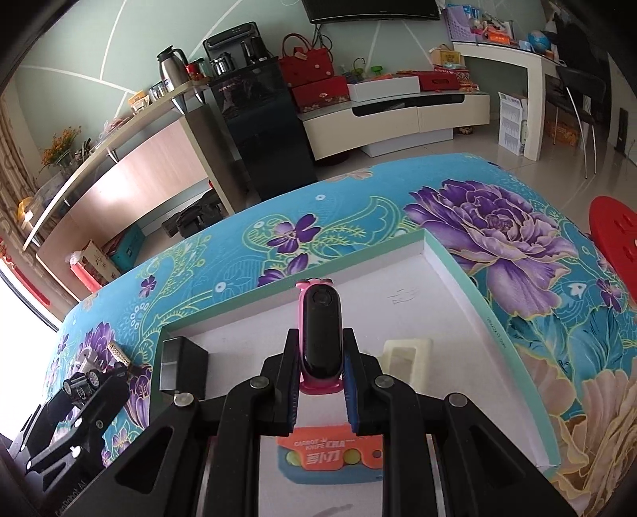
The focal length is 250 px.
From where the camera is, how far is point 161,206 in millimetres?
1422

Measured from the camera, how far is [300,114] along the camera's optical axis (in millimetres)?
1114

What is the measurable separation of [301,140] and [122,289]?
3.383 feet

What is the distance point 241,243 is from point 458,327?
10.63 inches

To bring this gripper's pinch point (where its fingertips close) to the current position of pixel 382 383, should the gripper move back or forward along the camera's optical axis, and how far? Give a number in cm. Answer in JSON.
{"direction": "back", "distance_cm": 5.5}

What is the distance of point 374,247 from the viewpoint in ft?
0.699

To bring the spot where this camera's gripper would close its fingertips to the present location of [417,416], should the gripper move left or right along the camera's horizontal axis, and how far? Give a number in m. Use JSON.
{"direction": "right", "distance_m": 0.028}

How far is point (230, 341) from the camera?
8.72 inches

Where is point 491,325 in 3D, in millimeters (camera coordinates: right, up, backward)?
(125, -37, -140)

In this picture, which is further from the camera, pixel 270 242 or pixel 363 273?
pixel 270 242

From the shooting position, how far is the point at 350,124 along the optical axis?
1073mm

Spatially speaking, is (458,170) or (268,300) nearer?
(268,300)

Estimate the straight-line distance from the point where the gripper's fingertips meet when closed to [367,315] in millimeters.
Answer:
83

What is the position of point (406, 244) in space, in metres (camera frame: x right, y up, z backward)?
(0.083, 0.027, -0.215)

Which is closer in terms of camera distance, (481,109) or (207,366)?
(207,366)

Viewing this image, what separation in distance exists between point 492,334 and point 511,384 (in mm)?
42

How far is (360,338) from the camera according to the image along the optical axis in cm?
19.0

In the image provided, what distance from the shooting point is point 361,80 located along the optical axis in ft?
3.714

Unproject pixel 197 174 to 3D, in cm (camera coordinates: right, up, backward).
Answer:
(-68.9, 57.0, -120.1)

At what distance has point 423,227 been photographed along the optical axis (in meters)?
0.245

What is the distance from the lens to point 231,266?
291mm

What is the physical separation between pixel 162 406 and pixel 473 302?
29.2 centimetres

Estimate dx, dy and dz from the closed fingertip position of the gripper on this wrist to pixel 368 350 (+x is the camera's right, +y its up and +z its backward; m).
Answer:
(0.039, -0.024, -0.052)

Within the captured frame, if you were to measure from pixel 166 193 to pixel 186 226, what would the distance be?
1.359 ft

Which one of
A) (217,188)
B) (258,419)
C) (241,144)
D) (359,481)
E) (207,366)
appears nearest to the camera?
(258,419)

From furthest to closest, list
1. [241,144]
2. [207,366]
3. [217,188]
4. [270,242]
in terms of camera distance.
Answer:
1. [241,144]
2. [217,188]
3. [270,242]
4. [207,366]

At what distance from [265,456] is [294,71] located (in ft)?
4.825
